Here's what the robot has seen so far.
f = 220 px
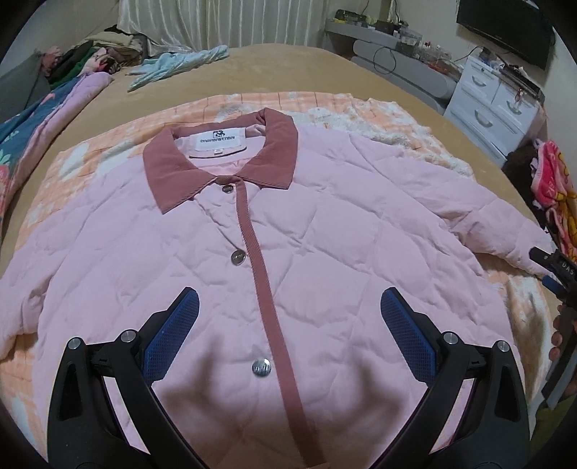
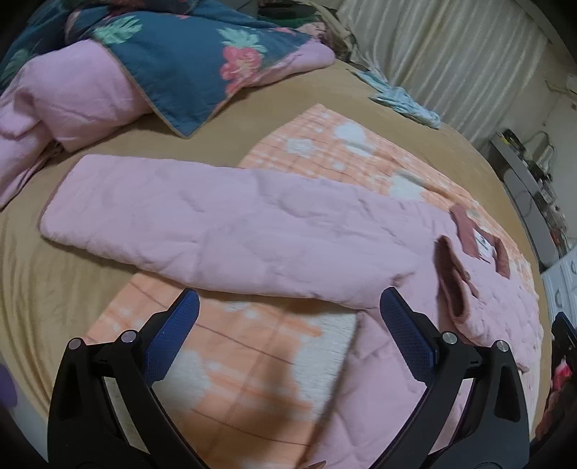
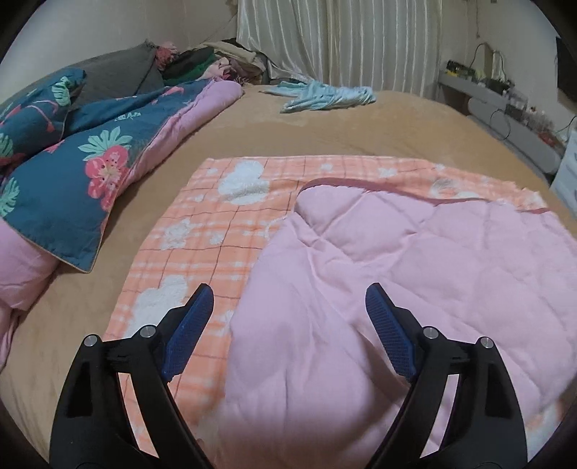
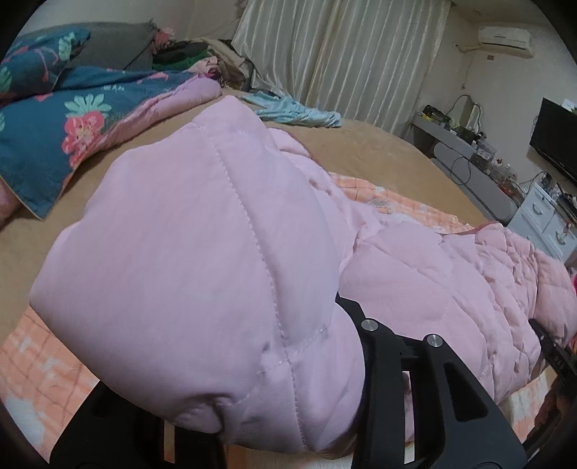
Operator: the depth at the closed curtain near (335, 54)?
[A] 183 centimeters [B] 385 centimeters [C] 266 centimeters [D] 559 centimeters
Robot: [A] 183 centimeters
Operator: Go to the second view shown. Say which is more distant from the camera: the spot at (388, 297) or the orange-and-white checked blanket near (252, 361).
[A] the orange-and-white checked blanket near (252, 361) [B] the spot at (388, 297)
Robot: [A] the orange-and-white checked blanket near (252, 361)
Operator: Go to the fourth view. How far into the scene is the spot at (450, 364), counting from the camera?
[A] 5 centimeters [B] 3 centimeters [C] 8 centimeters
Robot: [A] 5 centimeters
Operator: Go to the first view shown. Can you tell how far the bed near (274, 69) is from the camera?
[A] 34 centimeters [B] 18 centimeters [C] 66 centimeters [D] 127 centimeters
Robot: [C] 66 centimeters
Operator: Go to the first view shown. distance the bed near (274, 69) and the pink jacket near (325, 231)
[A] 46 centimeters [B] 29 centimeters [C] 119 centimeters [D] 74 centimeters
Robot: [D] 74 centimeters
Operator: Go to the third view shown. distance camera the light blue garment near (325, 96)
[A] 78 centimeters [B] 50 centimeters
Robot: [A] 78 centimeters
